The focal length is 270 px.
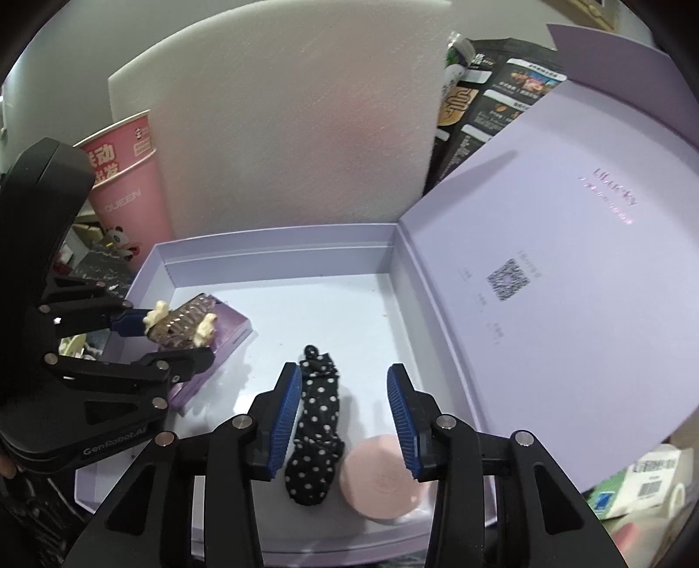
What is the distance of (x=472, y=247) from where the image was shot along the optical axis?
0.492 ft

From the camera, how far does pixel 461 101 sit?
8.01 inches

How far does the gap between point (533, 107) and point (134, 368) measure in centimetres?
31.3

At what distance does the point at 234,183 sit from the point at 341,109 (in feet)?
0.373

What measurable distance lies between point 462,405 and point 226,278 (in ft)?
0.729

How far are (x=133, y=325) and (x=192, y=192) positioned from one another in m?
0.151

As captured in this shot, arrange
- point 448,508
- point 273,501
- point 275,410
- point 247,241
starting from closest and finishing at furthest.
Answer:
point 448,508 → point 275,410 → point 273,501 → point 247,241

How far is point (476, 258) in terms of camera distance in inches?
5.70

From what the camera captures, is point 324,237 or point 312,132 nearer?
point 312,132

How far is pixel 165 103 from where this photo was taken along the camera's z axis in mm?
154

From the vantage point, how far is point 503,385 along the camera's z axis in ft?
0.345

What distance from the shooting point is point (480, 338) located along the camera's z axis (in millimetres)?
125

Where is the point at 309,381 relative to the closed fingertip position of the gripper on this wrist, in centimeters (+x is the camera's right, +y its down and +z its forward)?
(-2.2, 1.3, 2.7)

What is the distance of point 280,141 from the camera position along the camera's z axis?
0.178 metres

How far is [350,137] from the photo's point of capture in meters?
0.171

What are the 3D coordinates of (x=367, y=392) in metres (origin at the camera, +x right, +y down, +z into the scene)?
(0.016, 0.064, 0.177)

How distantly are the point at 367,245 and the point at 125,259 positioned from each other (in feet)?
0.821

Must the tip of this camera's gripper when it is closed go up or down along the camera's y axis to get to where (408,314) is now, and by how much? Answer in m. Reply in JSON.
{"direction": "up", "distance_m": 0.024}

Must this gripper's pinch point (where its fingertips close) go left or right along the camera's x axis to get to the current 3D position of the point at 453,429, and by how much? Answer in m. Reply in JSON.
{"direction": "right", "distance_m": 0.032}

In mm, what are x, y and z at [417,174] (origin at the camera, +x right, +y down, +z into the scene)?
(56, -96, 187)

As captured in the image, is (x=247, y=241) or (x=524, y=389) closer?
(x=524, y=389)

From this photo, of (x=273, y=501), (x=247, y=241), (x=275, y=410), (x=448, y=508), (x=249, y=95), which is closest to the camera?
(x=448, y=508)

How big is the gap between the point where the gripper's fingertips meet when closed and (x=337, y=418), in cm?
3.8

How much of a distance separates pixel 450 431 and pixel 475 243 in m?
0.118

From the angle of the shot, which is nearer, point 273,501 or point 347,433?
point 273,501

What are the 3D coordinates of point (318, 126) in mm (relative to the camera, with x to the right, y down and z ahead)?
(-19, -125, 166)

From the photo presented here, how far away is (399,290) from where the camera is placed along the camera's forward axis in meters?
0.226
